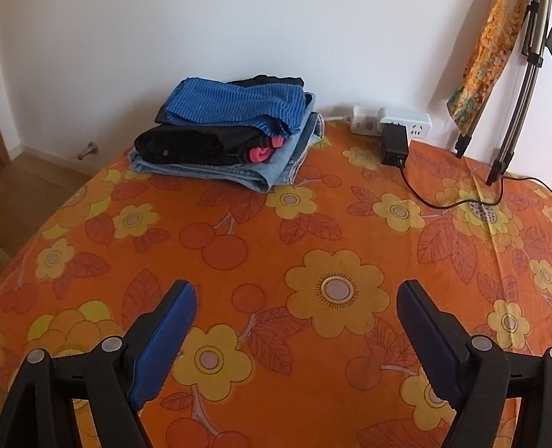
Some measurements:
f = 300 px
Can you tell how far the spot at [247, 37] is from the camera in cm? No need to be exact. Looks like 50 cm.
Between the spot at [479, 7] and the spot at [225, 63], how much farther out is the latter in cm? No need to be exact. The spot at [225, 63] is 24 cm farther back.
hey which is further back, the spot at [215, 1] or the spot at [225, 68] It would be the spot at [225, 68].
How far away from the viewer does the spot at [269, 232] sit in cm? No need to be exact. Estimated at 35 cm.
